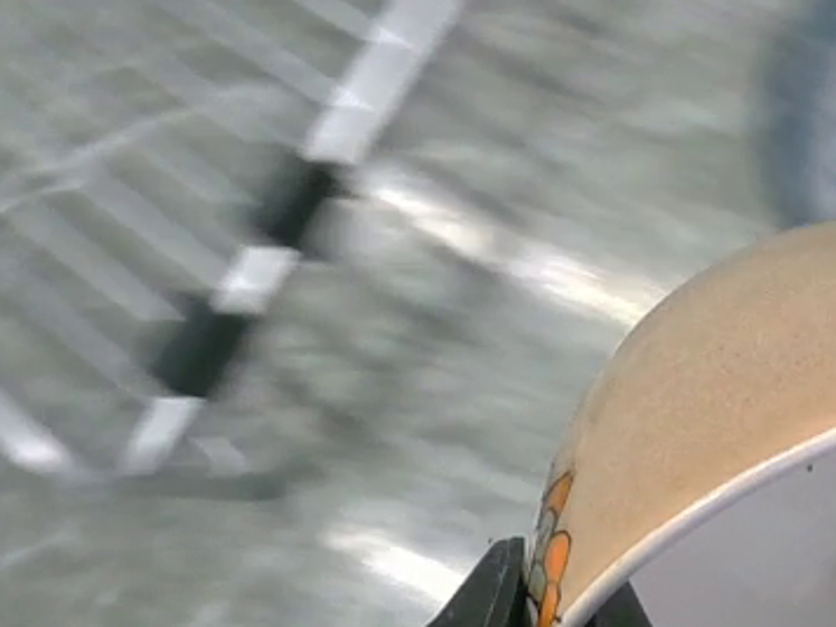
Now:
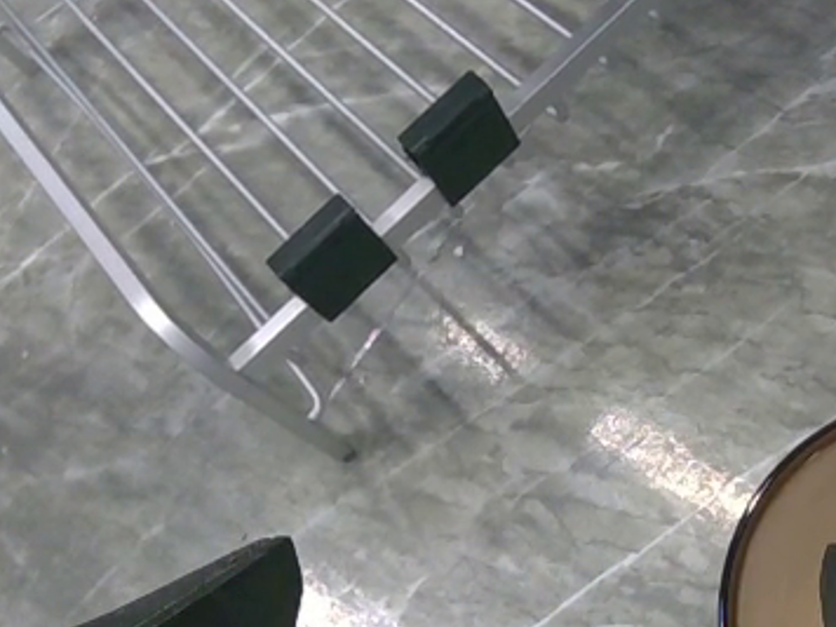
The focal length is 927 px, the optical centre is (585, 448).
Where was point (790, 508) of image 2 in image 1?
hidden
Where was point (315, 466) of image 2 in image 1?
[240, 510]
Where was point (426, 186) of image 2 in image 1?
[276, 252]
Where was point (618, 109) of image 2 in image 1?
[452, 82]
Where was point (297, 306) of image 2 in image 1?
[181, 400]
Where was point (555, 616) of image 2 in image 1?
hidden
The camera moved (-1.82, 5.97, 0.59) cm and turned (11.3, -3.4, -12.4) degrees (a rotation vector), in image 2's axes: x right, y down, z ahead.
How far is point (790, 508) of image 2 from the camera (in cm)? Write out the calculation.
Same point in image 1: hidden, so can't triangulate
Estimated depth ~ 23.9 cm
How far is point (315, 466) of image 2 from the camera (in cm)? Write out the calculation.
Same point in image 1: (240, 510)
Lens distortion: small
With the camera's turn undone = (240, 510) rotated by (-11.3, 3.4, 12.4) degrees = (268, 623)
Parallax in y = 623 - 466 = 157 px
Pixels from centre = 623 - 448 = 175 px
Depth = (focal length * move down - pixels from centre * move ahead) / parallax = (927 * 5.97 - 175 * 0.59) / 157 = (5534.19 - 103.25) / 157 = 5430.94 / 157 = 34.6 cm
